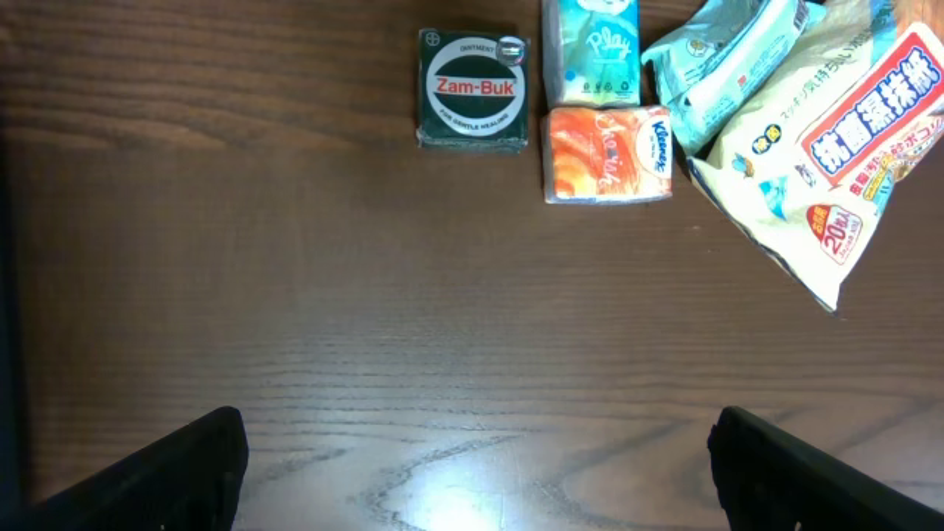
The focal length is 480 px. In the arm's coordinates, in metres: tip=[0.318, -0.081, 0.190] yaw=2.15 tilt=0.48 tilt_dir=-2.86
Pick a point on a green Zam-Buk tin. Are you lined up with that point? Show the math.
Green Zam-Buk tin: pixel (474, 64)
Going straight down, the gripper lands at: (423, 320)
Gap right in the picture ≈ 0.025 m
Gap up in the picture ≈ 0.147 m
Picture right, in the arm's axes = (cos(yaw), sin(yaw)) = (cos(2.15), sin(2.15)) = (-0.547, 0.837)
Picture up, in the arm's axes = (-sin(yaw), cos(yaw)) = (-0.837, -0.547)
Move = gap right × picture right + gap up × picture up = 0.025 × (-0.547, 0.837) + 0.147 × (-0.837, -0.547) = (-0.137, -0.059) m
Goal = tip + move = (0.318, -0.081) + (-0.137, -0.059) = (0.181, -0.140) m
Length of the move = √((-0.137)² + (-0.059)²) = 0.149 m
Lined up (within 0.02 m)? 0.149 ≥ 0.02, so no
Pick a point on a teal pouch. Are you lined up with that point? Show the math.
Teal pouch: pixel (719, 56)
Going straight down, the gripper lands at: (423, 320)
Gap right in the picture ≈ 0.163 m
Gap up in the picture ≈ 0.155 m
Picture right, in the arm's axes = (cos(yaw), sin(yaw)) = (cos(2.15), sin(2.15)) = (-0.547, 0.837)
Picture up, in the arm's axes = (-sin(yaw), cos(yaw)) = (-0.837, -0.547)
Move = gap right × picture right + gap up × picture up = 0.163 × (-0.547, 0.837) + 0.155 × (-0.837, -0.547) = (-0.219, 0.052) m
Goal = tip + move = (0.318, -0.081) + (-0.219, 0.052) = (0.099, -0.029) m
Length of the move = √((-0.219)² + 0.052²) = 0.225 m
Lined up (within 0.02 m)? 0.225 ≥ 0.02, so no
